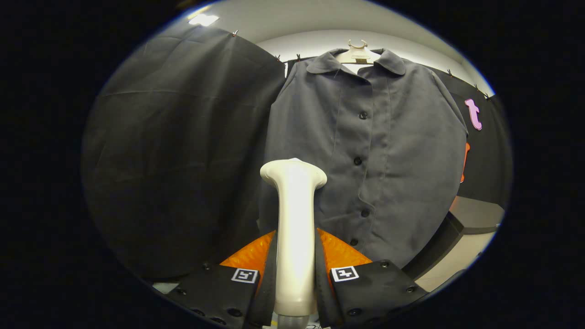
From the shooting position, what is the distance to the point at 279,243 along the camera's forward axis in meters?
0.104

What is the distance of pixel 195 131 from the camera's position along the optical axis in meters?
0.530

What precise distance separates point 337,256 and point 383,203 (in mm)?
211

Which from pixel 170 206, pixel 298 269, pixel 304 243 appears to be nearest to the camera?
pixel 298 269

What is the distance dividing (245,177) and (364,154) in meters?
0.748

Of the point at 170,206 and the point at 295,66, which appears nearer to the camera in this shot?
the point at 295,66

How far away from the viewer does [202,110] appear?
535 mm

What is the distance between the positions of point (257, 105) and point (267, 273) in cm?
103.9

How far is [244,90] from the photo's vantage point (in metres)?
0.762

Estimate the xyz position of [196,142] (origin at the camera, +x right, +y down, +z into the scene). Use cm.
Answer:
(-44.3, -14.1, 54.5)

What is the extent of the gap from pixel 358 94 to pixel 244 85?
2.559ft

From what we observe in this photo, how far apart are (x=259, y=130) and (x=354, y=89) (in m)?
0.781

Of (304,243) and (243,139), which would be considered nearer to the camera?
(304,243)

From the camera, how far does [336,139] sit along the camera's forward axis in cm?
30.2

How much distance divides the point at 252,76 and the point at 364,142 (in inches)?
37.40

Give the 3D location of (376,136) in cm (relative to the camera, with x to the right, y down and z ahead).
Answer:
(16.3, -8.0, 26.9)

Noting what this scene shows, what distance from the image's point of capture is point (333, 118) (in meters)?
0.303

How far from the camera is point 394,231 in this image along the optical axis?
216 mm

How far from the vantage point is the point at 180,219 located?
19.61 inches

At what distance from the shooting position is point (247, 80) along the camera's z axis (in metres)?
0.767

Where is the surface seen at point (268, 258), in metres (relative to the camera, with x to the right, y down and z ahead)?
(-0.020, 0.072, 0.088)

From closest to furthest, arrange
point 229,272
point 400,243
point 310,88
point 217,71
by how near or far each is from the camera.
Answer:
point 229,272 < point 400,243 < point 310,88 < point 217,71

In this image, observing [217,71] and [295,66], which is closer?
[295,66]
